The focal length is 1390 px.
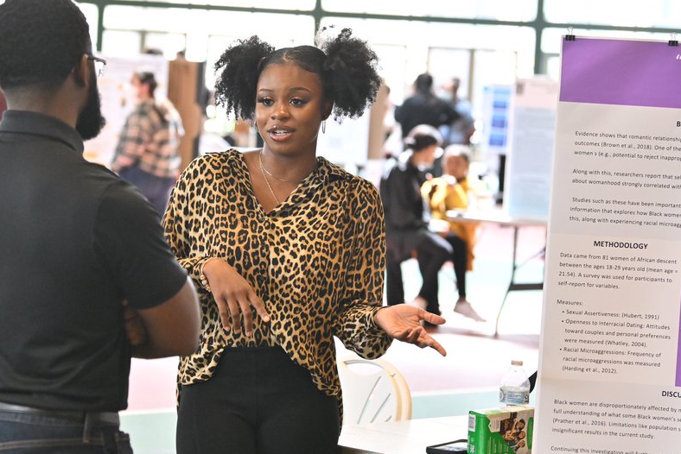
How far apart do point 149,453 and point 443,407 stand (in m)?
1.75

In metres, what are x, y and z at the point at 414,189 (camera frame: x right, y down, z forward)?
(0.53, -0.27, 9.98)

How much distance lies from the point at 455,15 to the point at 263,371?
17.6 metres

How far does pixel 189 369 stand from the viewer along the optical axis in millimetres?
2708

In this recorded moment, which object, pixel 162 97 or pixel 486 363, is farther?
pixel 162 97

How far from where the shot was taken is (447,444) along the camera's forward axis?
283 centimetres

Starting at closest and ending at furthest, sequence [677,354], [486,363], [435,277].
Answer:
[677,354], [486,363], [435,277]

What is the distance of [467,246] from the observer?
422 inches

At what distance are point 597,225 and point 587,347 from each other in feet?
0.77

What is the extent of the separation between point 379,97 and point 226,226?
9.44 metres

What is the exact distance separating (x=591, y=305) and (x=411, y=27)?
17482mm

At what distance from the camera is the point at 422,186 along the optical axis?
36.1ft

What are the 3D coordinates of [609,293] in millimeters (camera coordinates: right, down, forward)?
(512, 126, 2648)

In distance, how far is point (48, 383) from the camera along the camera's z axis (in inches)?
78.7

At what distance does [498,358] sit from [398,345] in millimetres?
637

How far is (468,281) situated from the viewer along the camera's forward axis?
42.7 feet

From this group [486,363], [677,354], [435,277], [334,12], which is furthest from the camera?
[334,12]

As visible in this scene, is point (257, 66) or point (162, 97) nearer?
point (257, 66)

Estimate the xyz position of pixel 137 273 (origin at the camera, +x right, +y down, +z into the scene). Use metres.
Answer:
(-0.29, 0.07, 2.01)

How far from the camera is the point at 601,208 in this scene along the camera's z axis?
8.69 feet

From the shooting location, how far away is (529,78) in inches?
409

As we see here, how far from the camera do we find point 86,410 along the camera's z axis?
6.64 ft

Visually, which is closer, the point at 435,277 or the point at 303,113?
the point at 303,113
